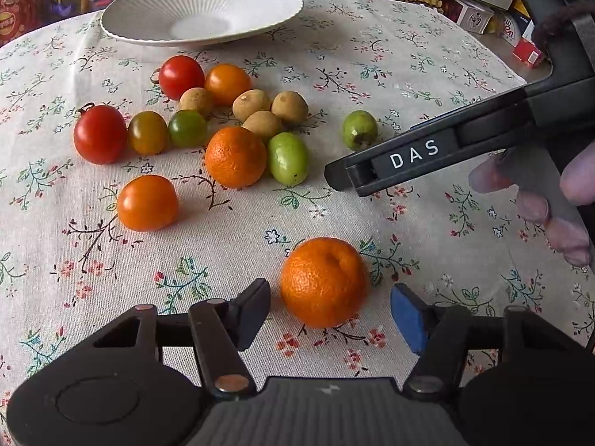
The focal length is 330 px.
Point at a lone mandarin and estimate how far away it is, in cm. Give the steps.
Pixel: (325, 282)
Endpoints: (297, 318), (351, 246)
Apparent span = √((351 - 297)² + (318 - 246)²) = 90 px
Real span ≈ 3.9 cm
Depth = focal length × real span / apparent span = 330 × 3.9 / 90 = 14.3 cm
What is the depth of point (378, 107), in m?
0.272
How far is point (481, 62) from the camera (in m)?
0.410
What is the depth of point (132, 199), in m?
0.145
